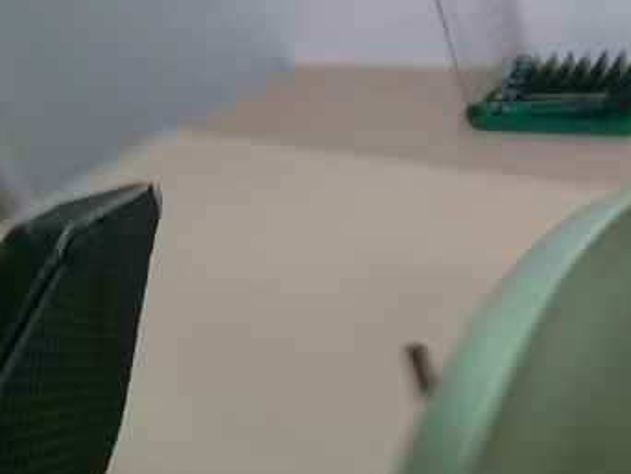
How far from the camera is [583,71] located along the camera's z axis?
2.138 ft

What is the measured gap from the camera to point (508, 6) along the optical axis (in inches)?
28.00

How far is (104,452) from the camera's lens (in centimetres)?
8.1

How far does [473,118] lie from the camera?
0.665 m

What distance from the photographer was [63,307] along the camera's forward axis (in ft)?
0.232

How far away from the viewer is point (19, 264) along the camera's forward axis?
71 millimetres
